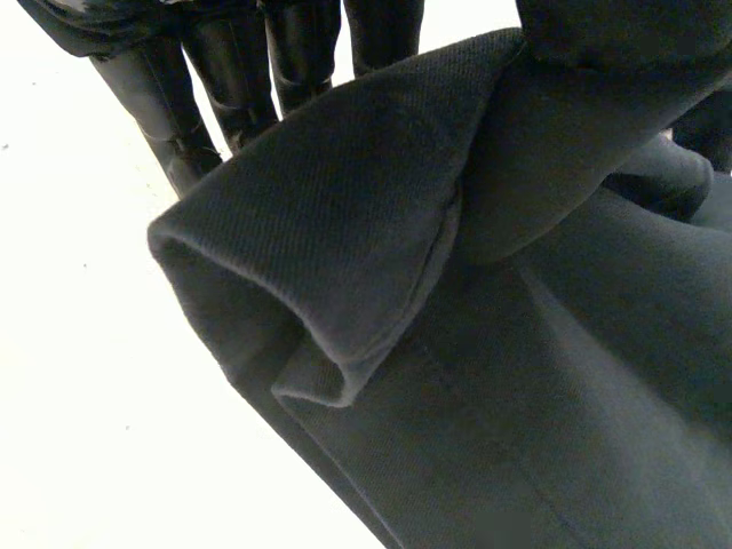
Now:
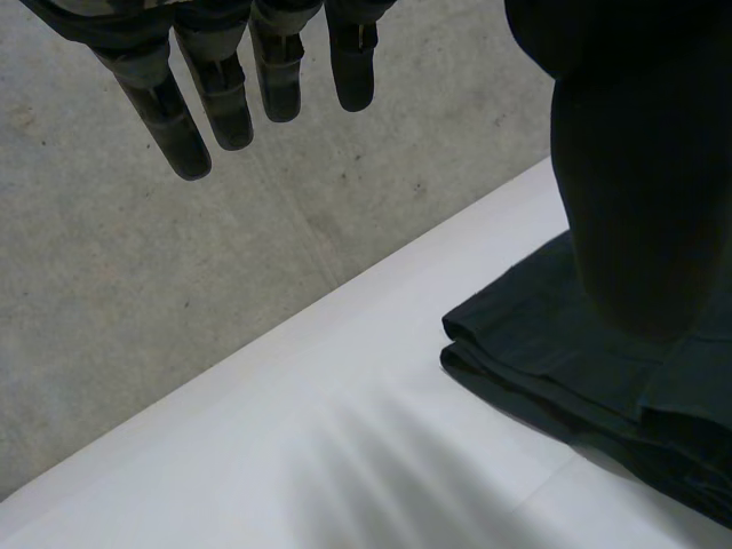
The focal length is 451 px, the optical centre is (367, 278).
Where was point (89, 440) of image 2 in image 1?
out of view
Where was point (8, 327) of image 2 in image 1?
out of view
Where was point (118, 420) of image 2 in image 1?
out of view
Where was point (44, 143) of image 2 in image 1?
out of view
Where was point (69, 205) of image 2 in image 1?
out of view
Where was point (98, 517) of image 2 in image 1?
out of view
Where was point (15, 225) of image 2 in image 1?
out of view
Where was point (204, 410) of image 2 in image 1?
out of view
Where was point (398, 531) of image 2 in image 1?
out of view
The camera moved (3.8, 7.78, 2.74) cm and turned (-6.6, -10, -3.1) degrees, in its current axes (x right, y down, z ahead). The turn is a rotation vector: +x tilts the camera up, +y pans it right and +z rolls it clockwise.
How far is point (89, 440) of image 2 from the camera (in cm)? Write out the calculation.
Same point in image 1: out of view, so can't triangulate
Depth ~ 62.1 cm
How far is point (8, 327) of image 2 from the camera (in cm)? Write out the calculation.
Same point in image 1: out of view, so can't triangulate
Depth ~ 57.9 cm
